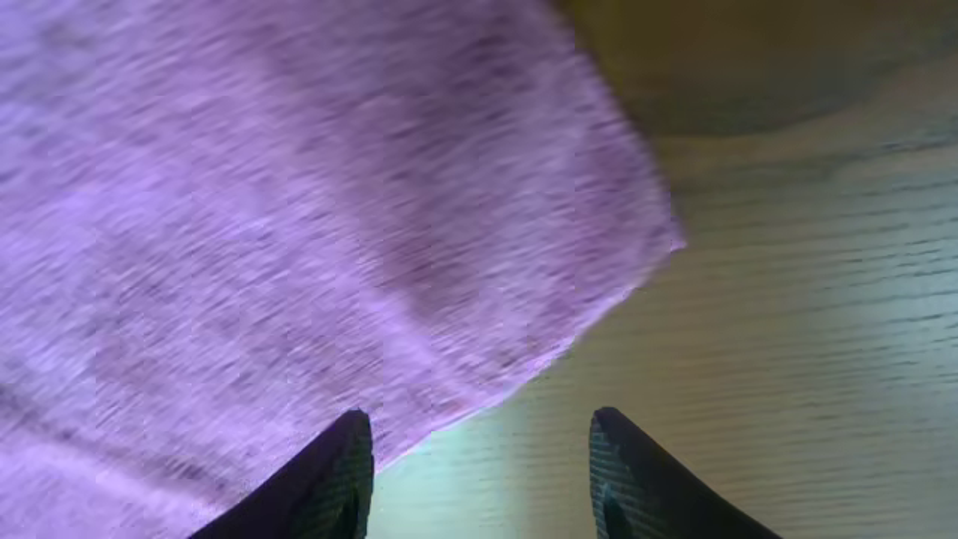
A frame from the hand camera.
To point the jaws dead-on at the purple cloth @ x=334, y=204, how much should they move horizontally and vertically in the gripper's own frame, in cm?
left 3.2 cm; up 3.8 cm
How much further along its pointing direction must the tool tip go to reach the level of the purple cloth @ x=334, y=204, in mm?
34 mm
